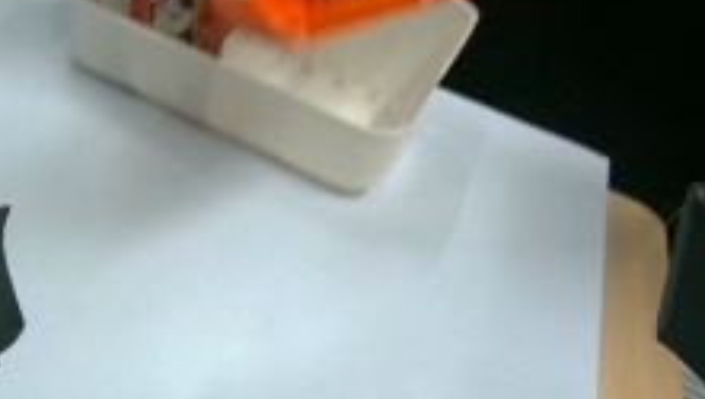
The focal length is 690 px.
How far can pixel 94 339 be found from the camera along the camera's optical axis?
272 millimetres

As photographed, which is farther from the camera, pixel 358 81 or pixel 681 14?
pixel 681 14

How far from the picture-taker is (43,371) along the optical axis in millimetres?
253

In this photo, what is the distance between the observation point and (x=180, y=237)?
335mm

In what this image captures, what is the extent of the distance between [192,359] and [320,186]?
153mm

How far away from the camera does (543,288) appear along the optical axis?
1.320ft

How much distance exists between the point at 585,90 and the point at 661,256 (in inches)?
9.65

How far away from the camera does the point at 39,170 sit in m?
0.338

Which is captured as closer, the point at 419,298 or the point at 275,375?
the point at 275,375

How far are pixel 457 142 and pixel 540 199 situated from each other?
69mm

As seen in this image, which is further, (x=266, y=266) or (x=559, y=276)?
(x=559, y=276)

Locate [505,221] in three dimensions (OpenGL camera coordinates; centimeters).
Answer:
(9.3, -1.3, -44.4)

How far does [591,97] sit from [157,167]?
471 millimetres

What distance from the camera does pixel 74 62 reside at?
0.423 m

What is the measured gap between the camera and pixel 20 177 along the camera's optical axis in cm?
32.9

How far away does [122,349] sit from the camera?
27.4 centimetres

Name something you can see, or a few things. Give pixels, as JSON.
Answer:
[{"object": "tray", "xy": [288, 94]}]

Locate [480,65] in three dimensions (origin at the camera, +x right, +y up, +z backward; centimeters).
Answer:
(12.2, 13.1, -69.2)
